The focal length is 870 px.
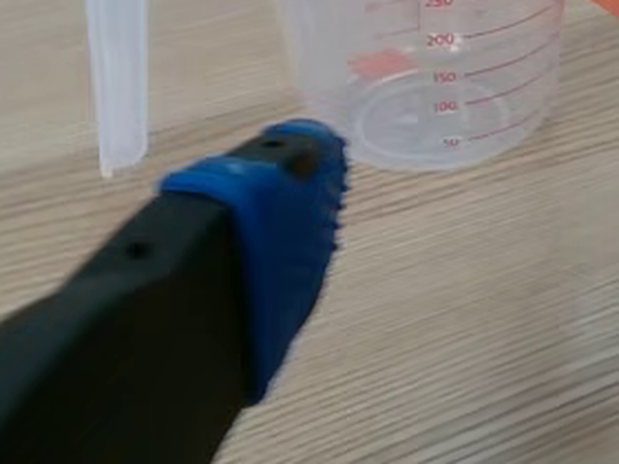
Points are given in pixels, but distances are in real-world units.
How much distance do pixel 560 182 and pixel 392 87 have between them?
0.054 metres

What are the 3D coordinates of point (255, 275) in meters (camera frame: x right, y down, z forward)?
(-0.007, 0.006, 0.117)

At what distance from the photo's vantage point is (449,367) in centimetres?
18.7

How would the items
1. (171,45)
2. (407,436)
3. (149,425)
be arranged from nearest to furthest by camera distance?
(149,425) → (407,436) → (171,45)

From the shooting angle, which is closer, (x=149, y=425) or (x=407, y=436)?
(x=149, y=425)

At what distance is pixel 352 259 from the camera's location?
0.724 feet

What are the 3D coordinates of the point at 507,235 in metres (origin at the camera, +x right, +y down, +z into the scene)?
(0.050, 0.001, 0.218)

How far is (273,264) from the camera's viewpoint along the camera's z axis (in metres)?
0.120

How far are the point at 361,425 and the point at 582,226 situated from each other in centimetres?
8.1

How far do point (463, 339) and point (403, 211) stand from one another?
0.168 feet

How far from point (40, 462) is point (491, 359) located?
0.124 metres

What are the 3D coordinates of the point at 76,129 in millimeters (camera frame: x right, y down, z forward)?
(-75, -34, 295)

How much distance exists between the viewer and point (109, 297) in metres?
0.090

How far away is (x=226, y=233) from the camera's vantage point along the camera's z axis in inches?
4.38

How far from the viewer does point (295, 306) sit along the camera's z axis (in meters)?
0.130

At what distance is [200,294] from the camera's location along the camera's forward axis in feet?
0.345

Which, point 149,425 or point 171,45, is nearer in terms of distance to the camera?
point 149,425

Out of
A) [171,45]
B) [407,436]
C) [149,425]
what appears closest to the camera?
[149,425]

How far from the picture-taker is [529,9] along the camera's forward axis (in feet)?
0.697

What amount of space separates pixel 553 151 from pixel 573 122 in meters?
0.017

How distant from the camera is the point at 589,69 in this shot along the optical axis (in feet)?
0.912

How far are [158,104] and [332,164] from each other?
177 millimetres
